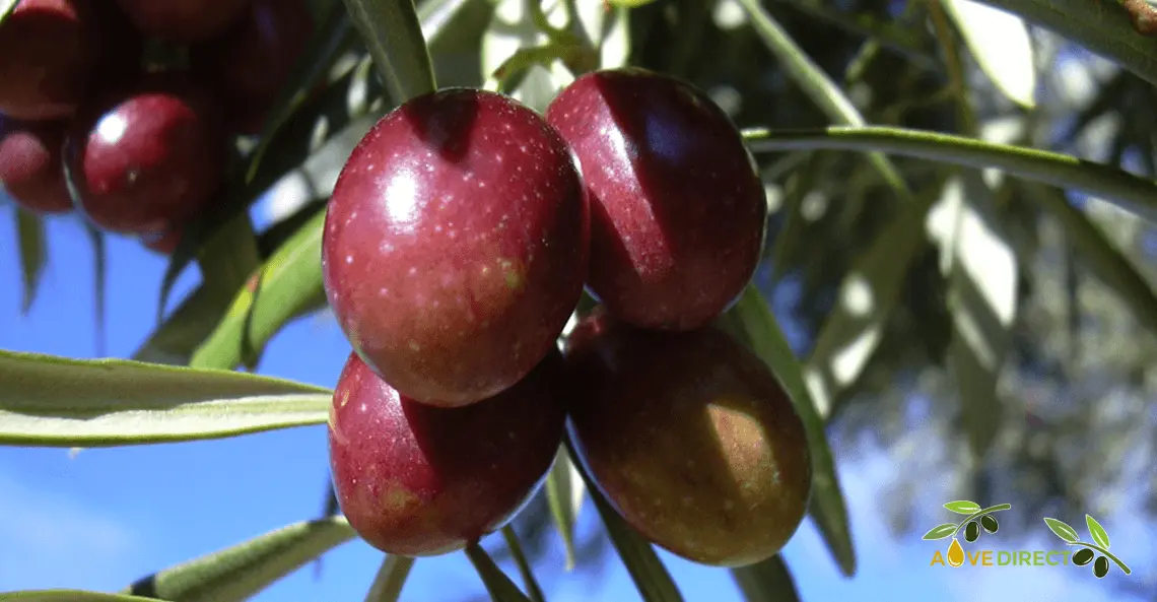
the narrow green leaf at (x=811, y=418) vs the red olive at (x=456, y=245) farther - The narrow green leaf
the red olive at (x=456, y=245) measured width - 1.8 centimeters
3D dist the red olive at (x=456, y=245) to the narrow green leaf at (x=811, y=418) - 5.6 centimeters
